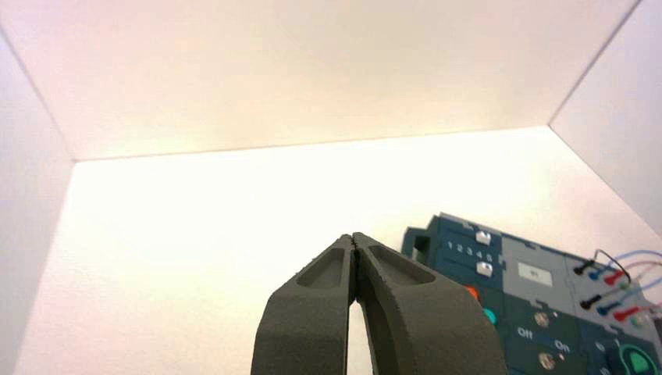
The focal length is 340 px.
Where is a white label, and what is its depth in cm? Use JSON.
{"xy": [532, 273], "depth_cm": 49.4}
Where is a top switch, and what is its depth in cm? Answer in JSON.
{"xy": [483, 237], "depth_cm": 51.4}
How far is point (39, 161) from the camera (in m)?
0.506
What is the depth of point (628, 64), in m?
0.709
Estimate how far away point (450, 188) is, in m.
0.706
